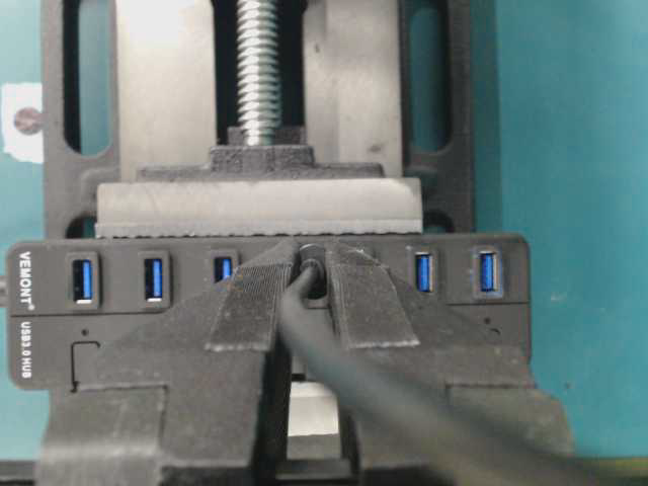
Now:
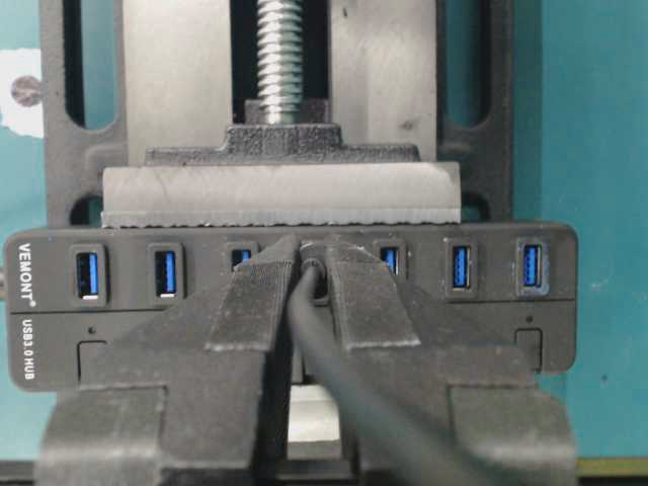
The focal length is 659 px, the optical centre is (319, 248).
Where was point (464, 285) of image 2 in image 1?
[427, 289]
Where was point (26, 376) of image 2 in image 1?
[24, 374]
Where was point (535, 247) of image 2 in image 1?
[490, 255]
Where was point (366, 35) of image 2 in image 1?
[336, 69]
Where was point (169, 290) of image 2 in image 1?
[156, 294]
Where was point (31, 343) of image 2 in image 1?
[29, 344]
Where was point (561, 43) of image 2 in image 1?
[515, 77]
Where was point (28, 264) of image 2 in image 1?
[28, 271]
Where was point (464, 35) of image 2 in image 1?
[427, 71]
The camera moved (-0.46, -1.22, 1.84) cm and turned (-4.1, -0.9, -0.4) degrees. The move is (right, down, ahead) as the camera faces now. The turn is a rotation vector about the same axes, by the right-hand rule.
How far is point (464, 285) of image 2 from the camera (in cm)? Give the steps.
In image 1: (427, 289)
Lens distortion: small
Corrected for the turn = (427, 289) rotated by (4.1, 0.9, 0.4) degrees = (437, 243)
Shift in y = 243 - 285 = -42 px
Pixels from centre = 243 - 248 = -5 px
Depth = (focal length · move down - pixels from centre · move ahead) / shift = (659 · (-1.22) - (-5) · 1.84) / (-42) = (-803.98 - (-9.2)) / (-42) = -794.78 / (-42) = 18.9 cm
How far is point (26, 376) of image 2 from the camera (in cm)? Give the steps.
In image 1: (24, 374)
Lens distortion: small
Corrected for the turn = (24, 374) rotated by (4.1, 0.9, 0.4) degrees = (39, 323)
Shift in y = 323 - 376 = -53 px
Pixels from centre = 323 - 248 = 75 px
Depth = (focal length · move down - pixels from centre · move ahead) / shift = (659 · (-1.22) - 75 · 1.84) / (-53) = (-803.98 - 138) / (-53) = -941.98 / (-53) = 17.8 cm
